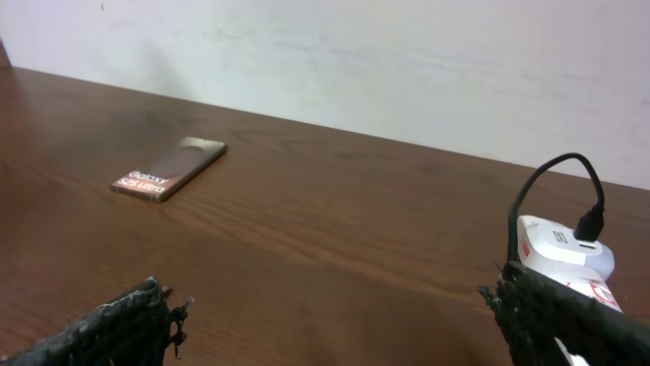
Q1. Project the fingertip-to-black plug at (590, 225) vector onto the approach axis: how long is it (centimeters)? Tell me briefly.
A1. Still 18.0 cm.

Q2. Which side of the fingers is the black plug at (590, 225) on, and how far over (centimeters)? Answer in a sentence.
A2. It comes to 24.0 cm right.

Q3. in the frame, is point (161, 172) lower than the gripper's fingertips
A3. No.

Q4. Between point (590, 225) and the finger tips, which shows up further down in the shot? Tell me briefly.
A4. In the shot, the finger tips appear further down.

